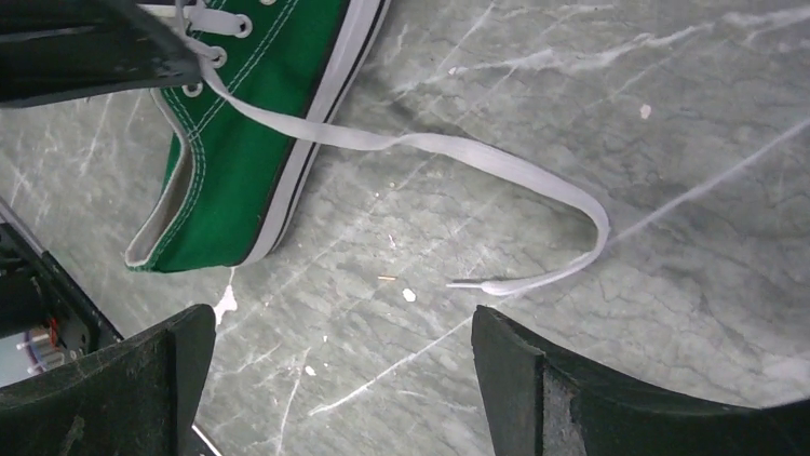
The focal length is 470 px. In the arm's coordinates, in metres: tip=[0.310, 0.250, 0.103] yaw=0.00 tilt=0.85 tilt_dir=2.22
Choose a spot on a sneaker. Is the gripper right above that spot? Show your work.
Sneaker: at (280, 49)
Spot straight below the gripper: (460, 260)
Offset right in the picture ~ -0.075 m
Offset up in the picture ~ 0.096 m
Picture right, in the arm's axes = (cos(yaw), sin(yaw)) = (cos(0.00), sin(0.00)) = (1.000, 0.000)
Picture up, in the arm's axes = (-sin(yaw), cos(yaw)) = (0.000, 1.000)
Move = offset right * picture right + offset up * picture up = -0.075 * (1.000, 0.000) + 0.096 * (0.000, 1.000) = (-0.075, 0.096) m
New position = tip + move = (0.310, 0.250) + (-0.075, 0.096) = (0.235, 0.346) m
Length of the move = sqrt((-0.075)**2 + 0.096**2) = 0.122 m
Lined up (within 0.02 m)? 0.122 >= 0.02, so no
